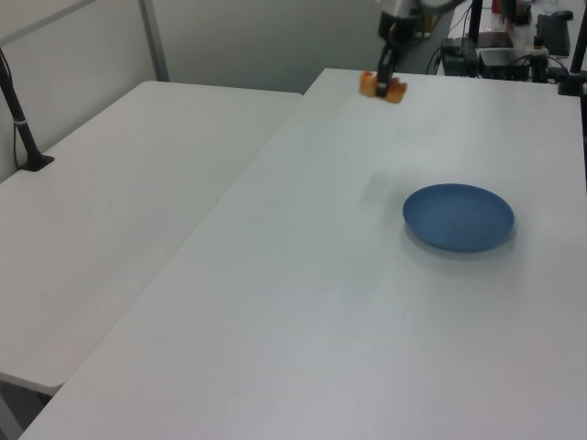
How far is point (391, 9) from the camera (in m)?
1.081
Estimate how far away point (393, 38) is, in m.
1.120
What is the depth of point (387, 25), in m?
1.111
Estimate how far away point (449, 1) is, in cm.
93.8
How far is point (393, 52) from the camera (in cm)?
113.5
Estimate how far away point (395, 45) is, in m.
1.131
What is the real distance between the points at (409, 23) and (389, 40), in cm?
5.1
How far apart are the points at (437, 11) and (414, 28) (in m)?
0.158
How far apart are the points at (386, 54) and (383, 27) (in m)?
0.054
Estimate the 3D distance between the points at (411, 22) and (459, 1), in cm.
17.1
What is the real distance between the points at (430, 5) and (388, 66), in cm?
19.1
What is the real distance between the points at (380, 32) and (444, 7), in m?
0.201
